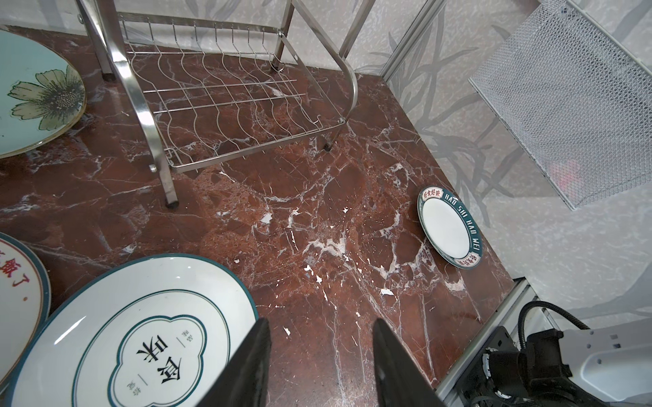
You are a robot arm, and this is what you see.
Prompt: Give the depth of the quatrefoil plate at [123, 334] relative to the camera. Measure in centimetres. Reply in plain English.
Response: Measured from the camera, the quatrefoil plate at [123, 334] is 23.8 centimetres away.

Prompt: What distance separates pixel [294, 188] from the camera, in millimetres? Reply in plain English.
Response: From where the picture was taken, pixel [294, 188] is about 424 millimetres away.

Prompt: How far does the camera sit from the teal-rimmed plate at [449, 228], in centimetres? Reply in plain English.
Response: In this image, the depth of the teal-rimmed plate at [449, 228] is roughly 56.6 centimetres.

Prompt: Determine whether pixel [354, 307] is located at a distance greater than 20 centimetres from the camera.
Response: yes

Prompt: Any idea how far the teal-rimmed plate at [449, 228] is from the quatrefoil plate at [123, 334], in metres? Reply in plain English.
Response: The direct distance between the teal-rimmed plate at [449, 228] and the quatrefoil plate at [123, 334] works out to 0.617 metres.

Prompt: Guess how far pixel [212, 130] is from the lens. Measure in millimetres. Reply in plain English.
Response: Pixel [212, 130] has a depth from the camera of 402 millimetres.

